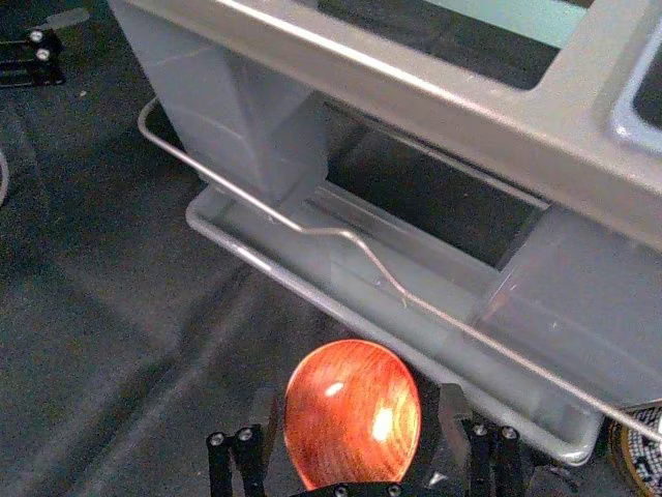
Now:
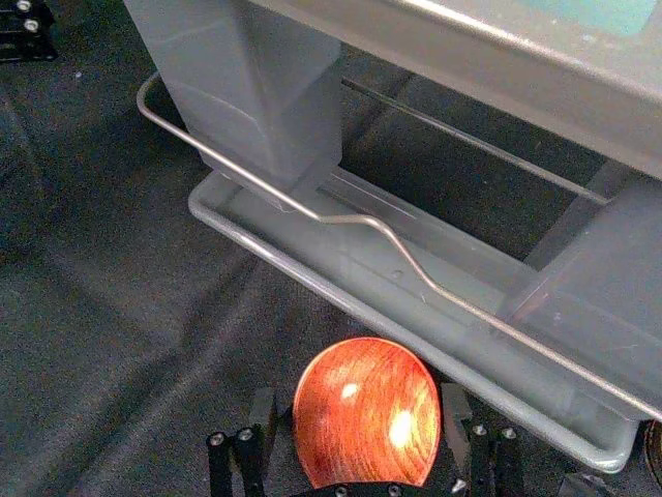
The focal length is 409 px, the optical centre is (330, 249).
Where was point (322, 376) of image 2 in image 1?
[310, 376]
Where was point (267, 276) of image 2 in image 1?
[259, 284]
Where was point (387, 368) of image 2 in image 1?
[371, 368]
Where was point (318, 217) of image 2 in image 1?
[301, 229]
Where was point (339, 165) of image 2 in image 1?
[327, 179]
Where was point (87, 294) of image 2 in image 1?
[90, 300]
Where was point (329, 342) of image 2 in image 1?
[317, 344]
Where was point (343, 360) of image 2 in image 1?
[331, 361]
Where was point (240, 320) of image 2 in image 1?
[233, 324]
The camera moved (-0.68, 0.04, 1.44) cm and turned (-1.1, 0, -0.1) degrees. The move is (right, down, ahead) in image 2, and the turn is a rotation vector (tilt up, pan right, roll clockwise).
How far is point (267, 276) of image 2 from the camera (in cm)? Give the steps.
Same point in image 1: (259, 284)
Lens distortion: small
With the camera's turn undone = (259, 284) rotated by (1.1, 0, 0.1) degrees = (259, 276)
Shift in x = 259 - 267 = -8 px, too small to triangulate
Depth ≈ 22.0 cm
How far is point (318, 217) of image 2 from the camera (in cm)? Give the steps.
Same point in image 1: (301, 229)
Lens distortion: small
With the camera's turn undone = (301, 229) rotated by (1.1, 0, 0.1) degrees = (301, 221)
Shift in x = 301 - 318 = -17 px
Pixels from centre = 301 - 330 = -29 px
Depth = (focal length × move right - pixels from centre × move ahead) / shift = (409 × (-0.68) - (-29) × 1.44) / (-17) = (-278.12 - (-41.76)) / (-17) = -236.36 / (-17) = 13.9 cm
